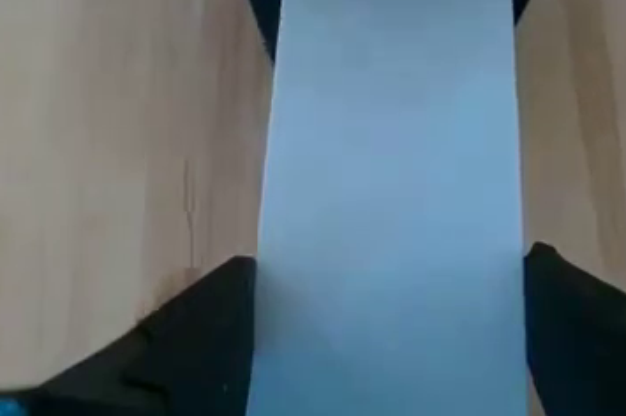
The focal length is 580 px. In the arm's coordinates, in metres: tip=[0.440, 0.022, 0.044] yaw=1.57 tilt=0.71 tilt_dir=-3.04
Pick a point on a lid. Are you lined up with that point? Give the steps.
Lid: at (385, 226)
Spot straight below the gripper: (395, 289)
Offset right in the picture ≈ -0.002 m
Offset up in the picture ≈ 0.009 m
Picture right, in the arm's axes = (cos(yaw), sin(yaw)) = (cos(1.57), sin(1.57)) = (0.001, 1.000)
Picture up, in the arm's axes = (-sin(yaw), cos(yaw)) = (-1.000, 0.001)
Move = offset right · picture right + offset up · picture up = -0.002 · (0.001, 1.000) + 0.009 · (-1.000, 0.001) = (-0.009, -0.002) m
Goal = tip + move = (0.440, 0.022) + (-0.009, -0.002) = (0.431, 0.020) m
Length of the move = √((-0.009)² + (-0.002)²) = 0.009 m
Lined up (within 0.02 m)? 0.009 < 0.02, so yes
